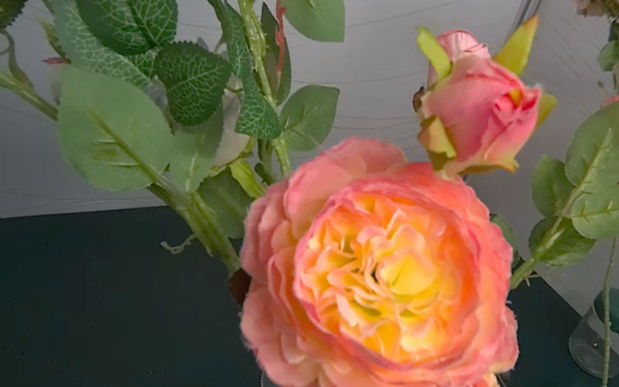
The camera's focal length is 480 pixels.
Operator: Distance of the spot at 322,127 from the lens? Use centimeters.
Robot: 25 centimeters, roughly.
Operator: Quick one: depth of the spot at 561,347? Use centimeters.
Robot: The depth is 70 centimeters.
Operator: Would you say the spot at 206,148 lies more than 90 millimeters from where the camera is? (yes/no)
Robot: Yes
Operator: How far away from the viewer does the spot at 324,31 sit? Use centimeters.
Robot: Close to 25 centimeters.
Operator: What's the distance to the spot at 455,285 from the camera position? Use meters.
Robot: 0.12 meters from the camera.
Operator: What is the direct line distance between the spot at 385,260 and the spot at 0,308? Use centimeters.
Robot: Approximately 59 centimeters.
